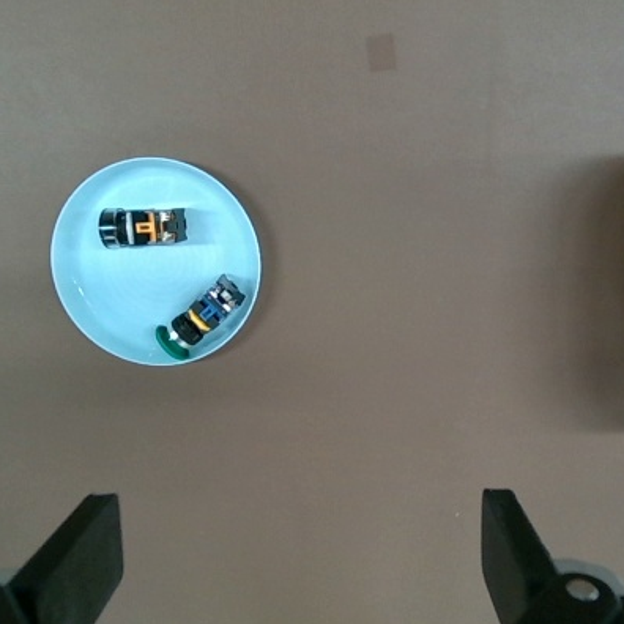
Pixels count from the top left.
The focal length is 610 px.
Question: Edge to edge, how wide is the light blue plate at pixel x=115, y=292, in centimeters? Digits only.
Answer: 18.6

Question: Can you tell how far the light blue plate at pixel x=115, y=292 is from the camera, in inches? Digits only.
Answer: 21.8

